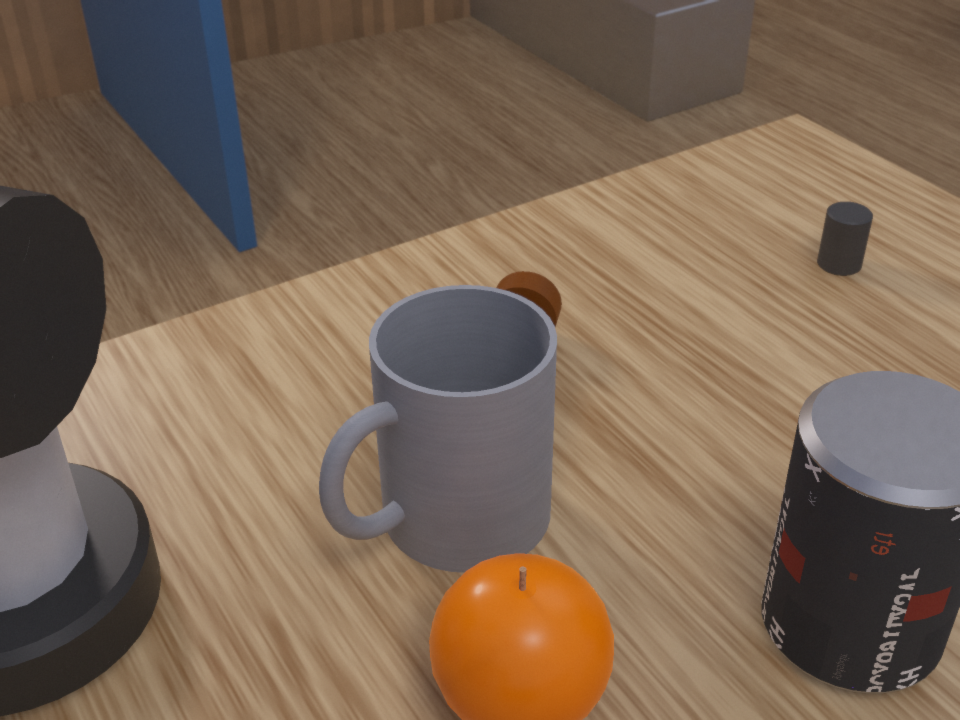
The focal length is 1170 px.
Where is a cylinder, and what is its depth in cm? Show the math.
Pixel: (844, 238)
Edges: (837, 274), (852, 202)
Apparent span = sqrt((852 - 837)^2 + (274 - 202)^2) = 74 px
Real span: about 4.3 cm
Distance from the camera = focal length * real span / apparent span = 1170 * 4.3 / 74 = 68.0 cm
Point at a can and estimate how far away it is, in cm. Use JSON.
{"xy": [869, 533], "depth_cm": 41.2}
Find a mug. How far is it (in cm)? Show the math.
Pixel: (455, 444)
Edges: (432, 567), (442, 287)
Apparent span = sqrt((442 - 432)^2 + (567 - 287)^2) = 280 px
Real span: about 12.3 cm
Distance from the camera = focal length * real span / apparent span = 1170 * 12.3 / 280 = 51.4 cm
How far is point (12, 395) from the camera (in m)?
0.394
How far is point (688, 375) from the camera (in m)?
0.627
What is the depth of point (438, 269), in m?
0.712
